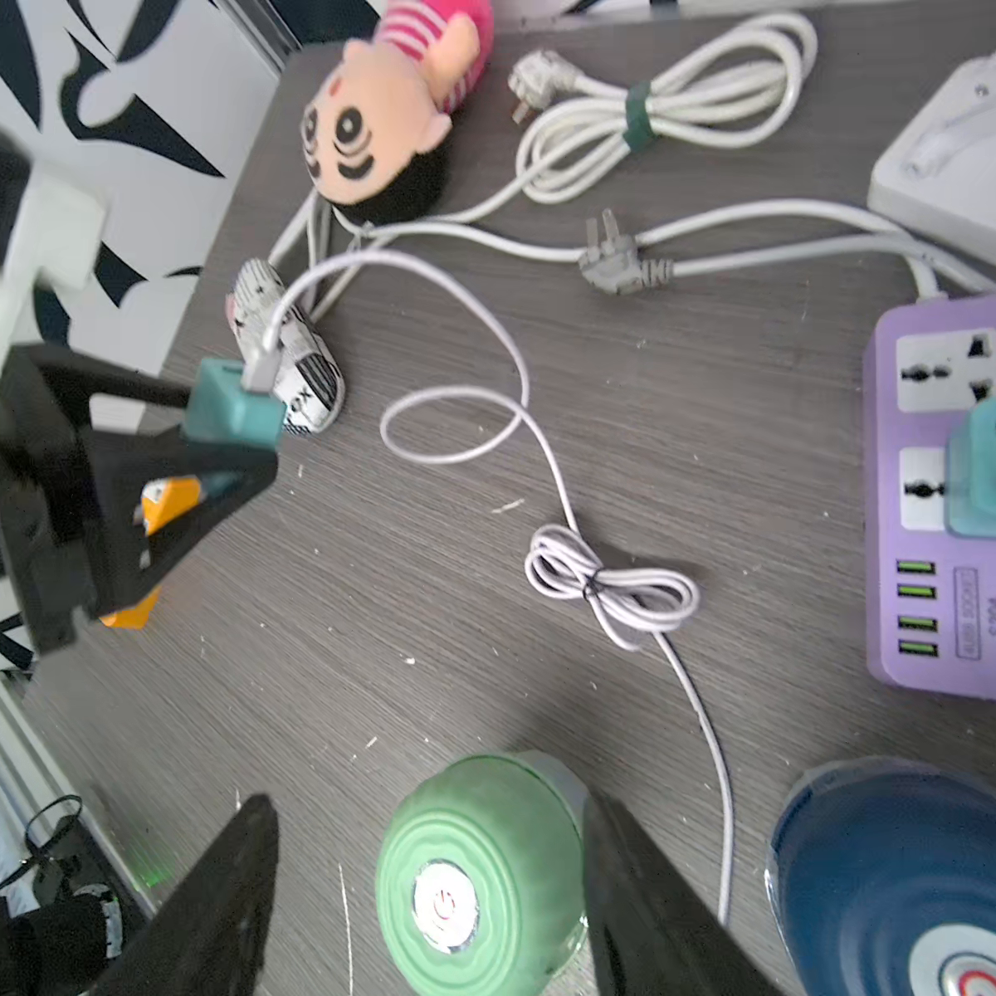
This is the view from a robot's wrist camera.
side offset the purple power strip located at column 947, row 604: Right: 8.0 inches
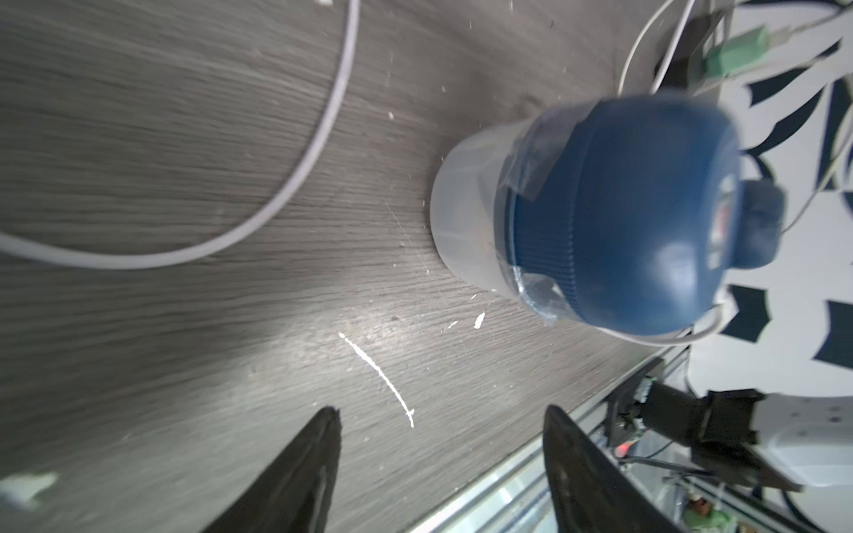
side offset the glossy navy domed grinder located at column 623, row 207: Right: 2.2 inches
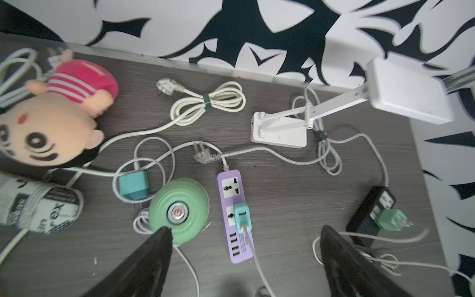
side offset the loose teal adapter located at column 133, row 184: Left: 7.7 inches
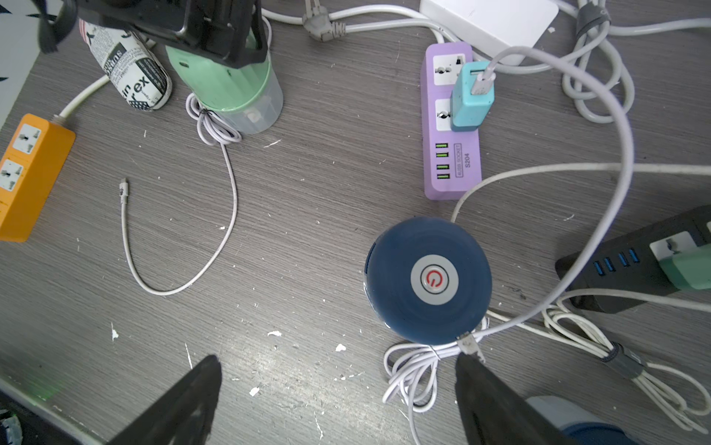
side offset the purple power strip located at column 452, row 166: Right: 4.3 inches
